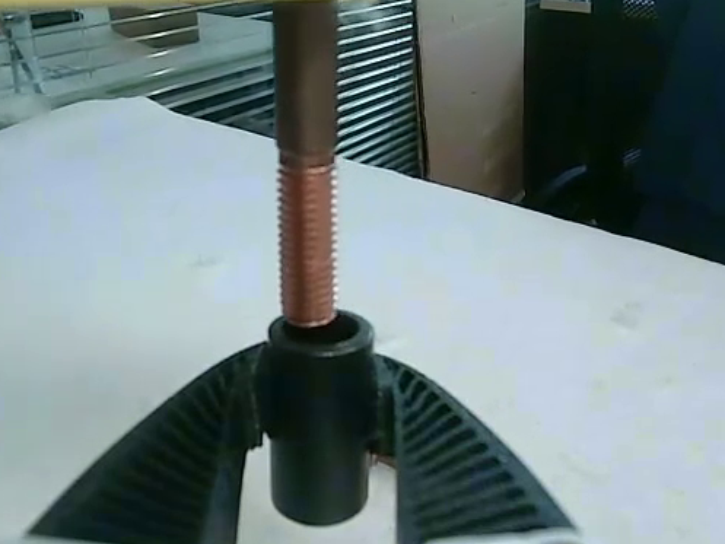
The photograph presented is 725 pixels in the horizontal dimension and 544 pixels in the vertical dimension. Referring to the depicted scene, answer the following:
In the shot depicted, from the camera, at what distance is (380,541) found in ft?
0.826

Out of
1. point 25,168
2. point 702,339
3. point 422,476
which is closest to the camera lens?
point 422,476

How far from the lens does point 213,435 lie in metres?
0.100

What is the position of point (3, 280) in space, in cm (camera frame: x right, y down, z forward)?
(-23.3, 0.6, 42.3)

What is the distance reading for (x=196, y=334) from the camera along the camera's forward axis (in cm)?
36.9

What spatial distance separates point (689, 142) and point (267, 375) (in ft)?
2.125

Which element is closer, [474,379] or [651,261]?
[474,379]

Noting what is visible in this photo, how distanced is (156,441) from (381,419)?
0.135 ft

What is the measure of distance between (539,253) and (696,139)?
31.1cm

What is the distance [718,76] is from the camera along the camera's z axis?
615 millimetres

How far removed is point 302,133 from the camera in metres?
0.106

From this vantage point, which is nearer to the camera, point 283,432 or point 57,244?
point 283,432

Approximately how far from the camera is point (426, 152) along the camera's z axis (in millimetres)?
1824

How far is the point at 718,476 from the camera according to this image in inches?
10.85

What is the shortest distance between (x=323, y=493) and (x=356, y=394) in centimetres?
2.2

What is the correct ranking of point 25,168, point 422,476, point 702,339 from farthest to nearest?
point 25,168 → point 702,339 → point 422,476

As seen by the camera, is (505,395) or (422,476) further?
(505,395)

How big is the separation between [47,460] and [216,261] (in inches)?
7.20

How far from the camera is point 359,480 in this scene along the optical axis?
129 millimetres

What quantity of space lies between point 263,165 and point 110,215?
0.497 feet

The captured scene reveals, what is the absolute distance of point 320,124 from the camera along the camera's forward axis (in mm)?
106

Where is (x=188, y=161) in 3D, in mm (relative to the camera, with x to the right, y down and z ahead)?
(-165, -105, 619)

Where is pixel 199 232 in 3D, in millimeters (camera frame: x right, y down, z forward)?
(-121, -29, 482)
